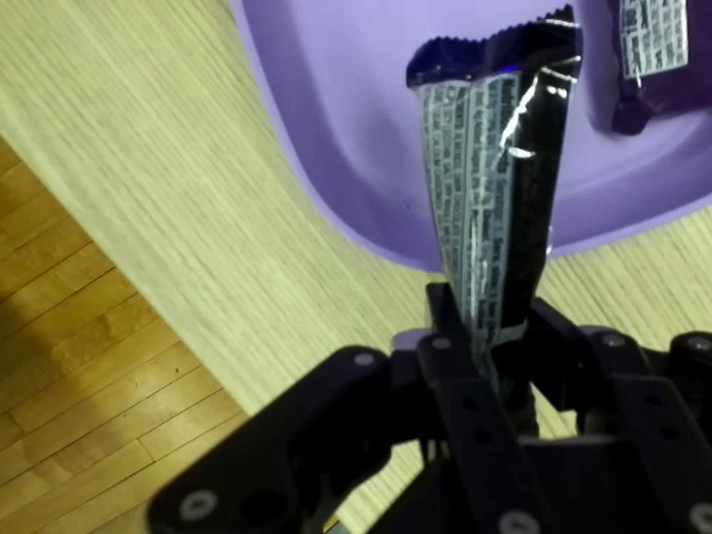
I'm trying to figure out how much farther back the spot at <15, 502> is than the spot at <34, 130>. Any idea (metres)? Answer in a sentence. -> The range offset of the spot at <15, 502> beyond the spot at <34, 130> is 0.928 meters.
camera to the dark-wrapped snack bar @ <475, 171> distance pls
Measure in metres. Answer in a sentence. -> The dark-wrapped snack bar @ <475, 171> has a depth from the camera of 0.134 meters.
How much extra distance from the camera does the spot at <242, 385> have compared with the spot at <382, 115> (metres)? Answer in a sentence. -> The depth gap between the spot at <382, 115> and the farther spot at <242, 385> is 0.031 meters.
